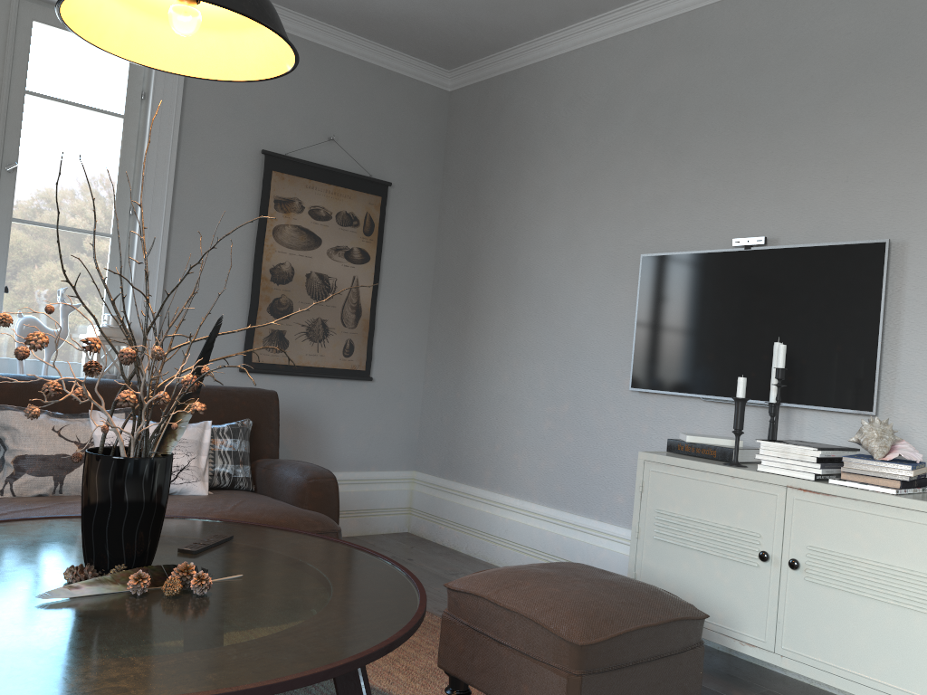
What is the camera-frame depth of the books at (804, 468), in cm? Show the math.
Edges: (761, 463), (840, 470)
True span across the line of sight ≈ 25.4 cm
Span in the image = √((840 − 761)² + (470 − 463)²) = 79 px
Focal length ≈ 800 px
Distance from the camera = focal length × true span ÷ span in the image = 800 × 25.4 ÷ 79 = 257.2 cm
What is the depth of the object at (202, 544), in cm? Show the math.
Edges: (179, 554), (231, 534)
True span across the line of sight ≈ 14.5 cm
Span in the image = √((231 − 179)² + (554 − 534)²) = 56 px
Distance from the camera = focal length × true span ÷ span in the image = 800 × 14.5 ÷ 56 = 207.1 cm
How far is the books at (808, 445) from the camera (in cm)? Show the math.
Edges: (756, 441), (859, 450)
True span across the line of sight ≈ 33.4 cm
Span in the image = √((859 − 756)² + (450 − 441)²) = 103 px
Distance from the camera = focal length × true span ÷ span in the image = 800 × 33.4 ÷ 103 = 259.4 cm
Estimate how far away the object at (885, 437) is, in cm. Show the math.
Edges: (861, 420), (921, 461)
True span across the line of sight ≈ 21.9 cm
Span in the image = √((921 − 861)² + (461 − 420)²) = 73 px
Distance from the camera = focal length × true span ÷ span in the image = 800 × 21.9 ÷ 73 = 240.0 cm
